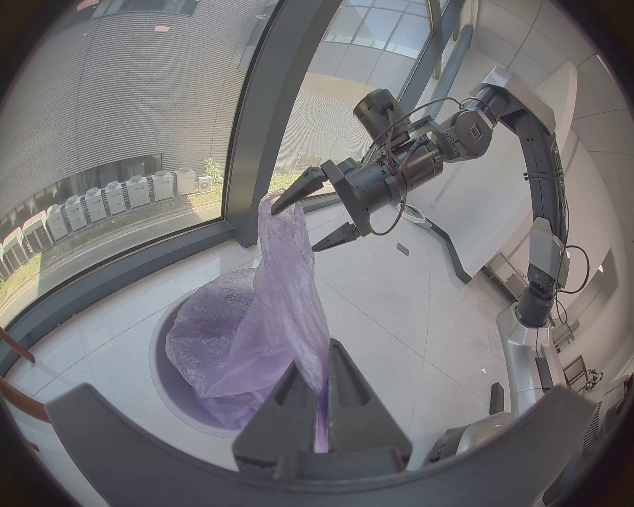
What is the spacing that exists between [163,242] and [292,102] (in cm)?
59.2

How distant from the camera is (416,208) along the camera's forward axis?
2.383 meters

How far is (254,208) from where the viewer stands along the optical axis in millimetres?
547

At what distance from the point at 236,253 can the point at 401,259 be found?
1034mm

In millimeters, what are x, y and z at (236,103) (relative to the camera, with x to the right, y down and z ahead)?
(-249, -469, 395)

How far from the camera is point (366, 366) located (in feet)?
1.578

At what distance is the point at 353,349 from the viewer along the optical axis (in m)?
0.514

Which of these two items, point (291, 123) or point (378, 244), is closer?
point (291, 123)

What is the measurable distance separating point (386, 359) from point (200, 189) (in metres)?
0.882

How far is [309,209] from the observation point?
1.084m

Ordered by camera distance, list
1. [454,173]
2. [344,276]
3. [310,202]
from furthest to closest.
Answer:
[454,173] → [310,202] → [344,276]

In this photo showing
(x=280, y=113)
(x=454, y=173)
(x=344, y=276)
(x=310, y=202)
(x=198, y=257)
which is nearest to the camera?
(x=280, y=113)

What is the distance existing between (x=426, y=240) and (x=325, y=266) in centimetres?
161.5

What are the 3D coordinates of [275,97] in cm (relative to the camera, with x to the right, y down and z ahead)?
(-10.8, -40.2, 33.9)

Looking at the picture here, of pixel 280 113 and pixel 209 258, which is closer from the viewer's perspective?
pixel 280 113

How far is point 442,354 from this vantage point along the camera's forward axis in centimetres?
62.1

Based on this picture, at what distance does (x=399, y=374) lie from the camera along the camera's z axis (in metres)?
0.491

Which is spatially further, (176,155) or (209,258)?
(209,258)

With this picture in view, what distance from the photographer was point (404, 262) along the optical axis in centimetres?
110.2

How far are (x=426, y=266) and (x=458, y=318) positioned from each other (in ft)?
1.582

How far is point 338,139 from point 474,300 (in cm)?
175.8

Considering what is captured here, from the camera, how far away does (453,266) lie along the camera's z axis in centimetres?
159.5

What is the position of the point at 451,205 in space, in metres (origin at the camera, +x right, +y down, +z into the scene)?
(2.024, -0.732, 2.142)
